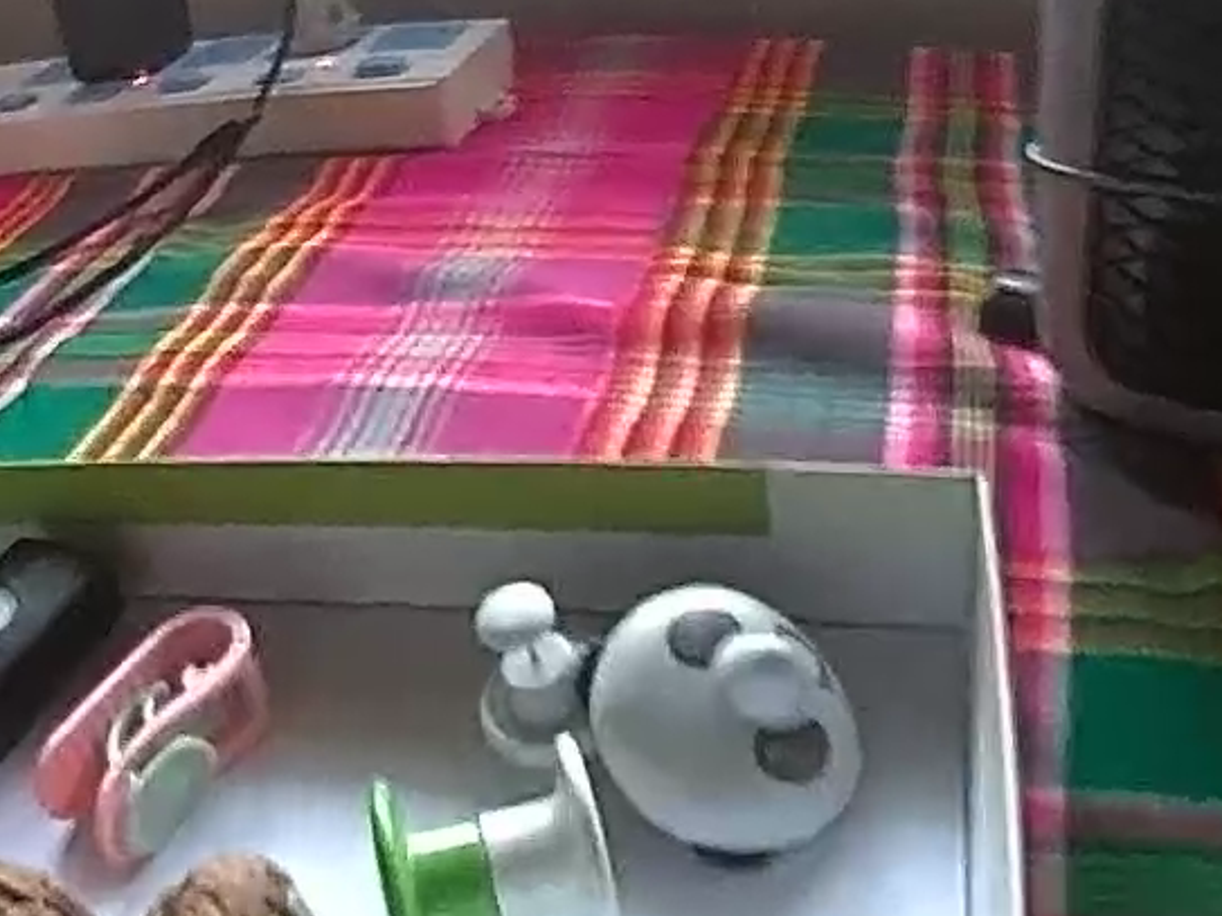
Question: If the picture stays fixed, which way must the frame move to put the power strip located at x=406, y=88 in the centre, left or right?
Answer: Left.

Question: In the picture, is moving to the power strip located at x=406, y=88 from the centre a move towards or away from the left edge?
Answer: Towards.

